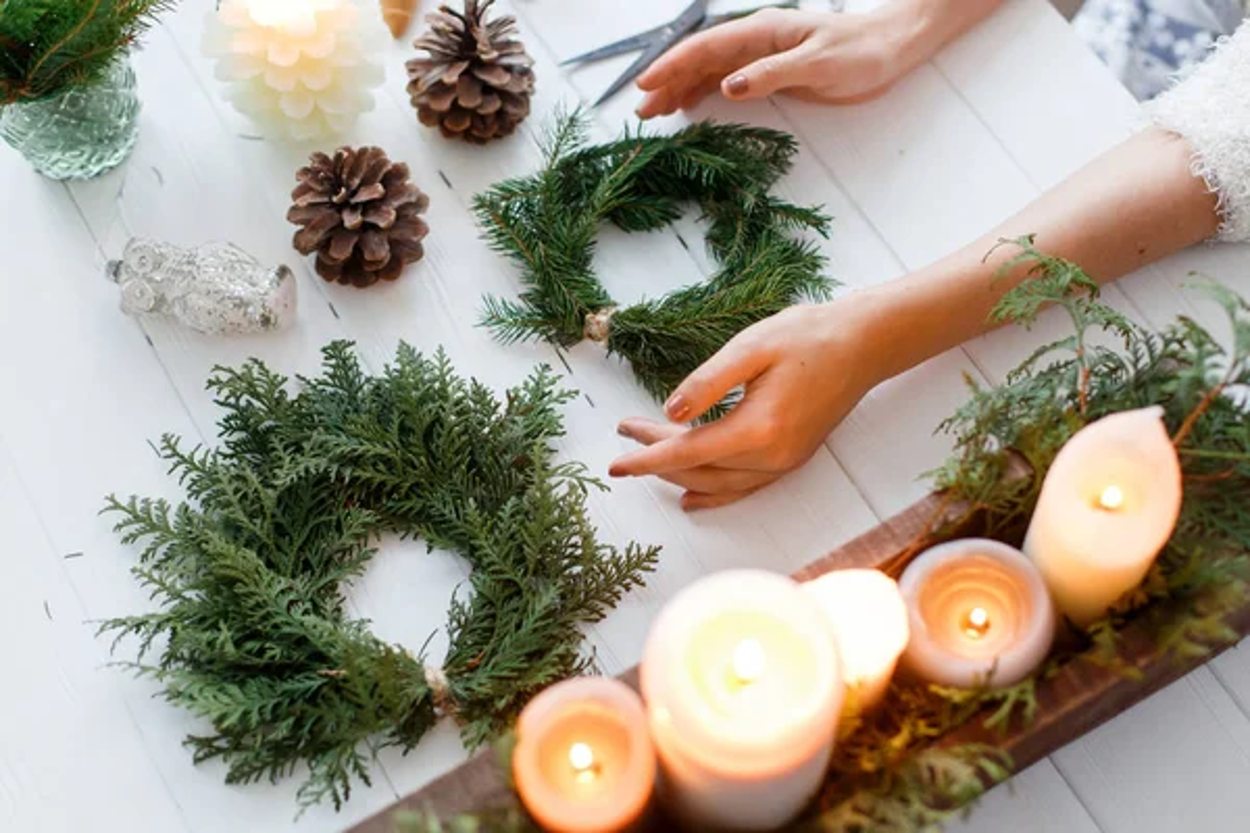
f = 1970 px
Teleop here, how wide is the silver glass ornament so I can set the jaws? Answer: Something like 4.1 centimeters.
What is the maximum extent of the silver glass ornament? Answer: close to 8.9 centimeters
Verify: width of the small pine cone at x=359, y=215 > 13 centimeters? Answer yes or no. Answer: no
